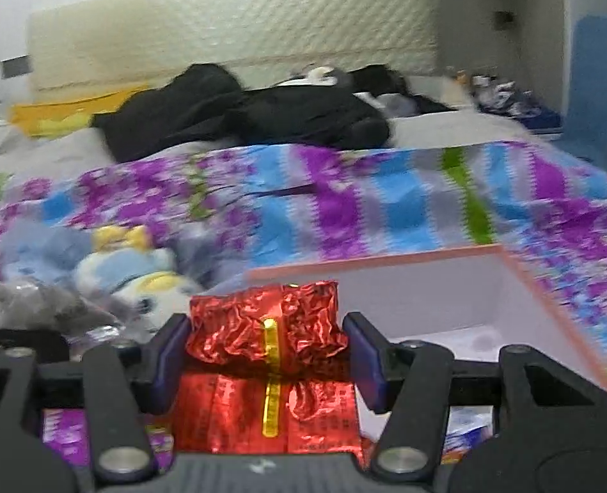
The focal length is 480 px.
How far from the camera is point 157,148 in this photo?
97.8cm

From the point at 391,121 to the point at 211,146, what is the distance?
0.479 meters

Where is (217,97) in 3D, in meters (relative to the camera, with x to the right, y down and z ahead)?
(-0.198, -0.348, 1.059)

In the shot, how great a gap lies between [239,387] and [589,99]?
1888mm

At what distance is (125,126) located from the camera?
3.452ft

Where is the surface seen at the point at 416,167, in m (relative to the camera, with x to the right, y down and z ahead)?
(0.206, -0.141, 0.836)

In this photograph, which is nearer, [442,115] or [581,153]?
[442,115]

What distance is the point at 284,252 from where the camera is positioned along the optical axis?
2.510ft

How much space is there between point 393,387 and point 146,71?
2040 mm

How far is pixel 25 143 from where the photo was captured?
1212 mm

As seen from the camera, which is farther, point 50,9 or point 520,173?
point 50,9

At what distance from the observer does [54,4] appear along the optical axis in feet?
5.698

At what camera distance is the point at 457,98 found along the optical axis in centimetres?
158.7

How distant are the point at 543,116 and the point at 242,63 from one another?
1296 millimetres

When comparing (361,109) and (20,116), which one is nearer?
(361,109)

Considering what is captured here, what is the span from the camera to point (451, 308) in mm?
570

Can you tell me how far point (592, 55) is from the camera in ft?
4.763

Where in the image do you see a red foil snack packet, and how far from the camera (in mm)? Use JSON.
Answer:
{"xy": [267, 327], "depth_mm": 133}
